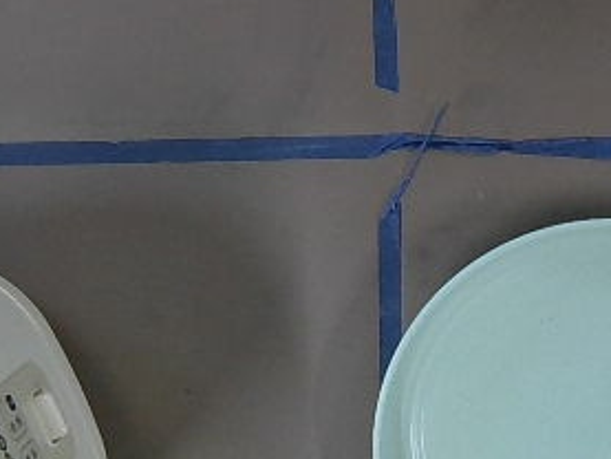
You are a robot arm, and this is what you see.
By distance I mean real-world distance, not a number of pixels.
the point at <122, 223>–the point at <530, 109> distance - 185mm.
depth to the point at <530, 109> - 433mm.
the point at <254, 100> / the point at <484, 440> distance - 180mm.
